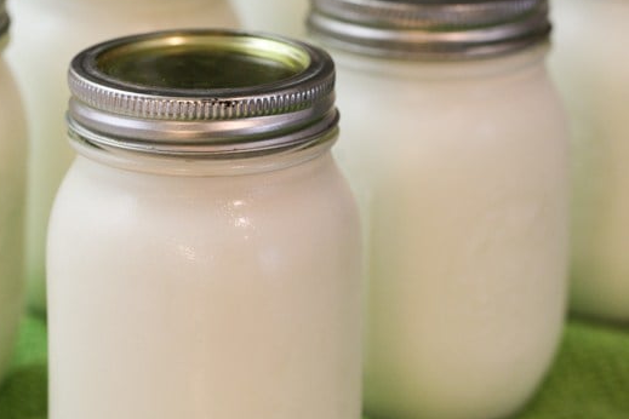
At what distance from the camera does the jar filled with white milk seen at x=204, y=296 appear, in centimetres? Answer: 70.4 centimetres
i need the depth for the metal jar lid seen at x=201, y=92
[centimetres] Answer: 70.2 centimetres
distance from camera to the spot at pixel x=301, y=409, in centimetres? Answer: 72.2 centimetres
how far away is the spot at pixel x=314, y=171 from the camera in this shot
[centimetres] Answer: 72.6 centimetres
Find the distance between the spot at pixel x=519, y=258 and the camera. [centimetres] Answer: 79.7 centimetres
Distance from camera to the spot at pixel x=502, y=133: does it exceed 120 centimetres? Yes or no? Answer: no
